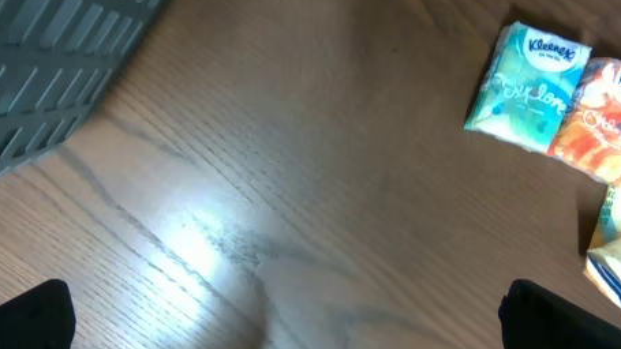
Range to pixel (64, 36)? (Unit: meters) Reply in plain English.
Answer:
The estimated depth of pixel (64, 36) from the camera is 0.201 m.
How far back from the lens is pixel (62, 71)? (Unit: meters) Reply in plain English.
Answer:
The camera is separated from pixel (62, 71) by 0.224 m.
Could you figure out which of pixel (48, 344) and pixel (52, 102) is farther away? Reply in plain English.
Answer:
Of the two, pixel (48, 344) and pixel (52, 102), the farther is pixel (52, 102).
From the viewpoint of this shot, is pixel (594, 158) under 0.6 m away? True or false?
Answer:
True
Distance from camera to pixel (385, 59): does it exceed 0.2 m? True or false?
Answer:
True
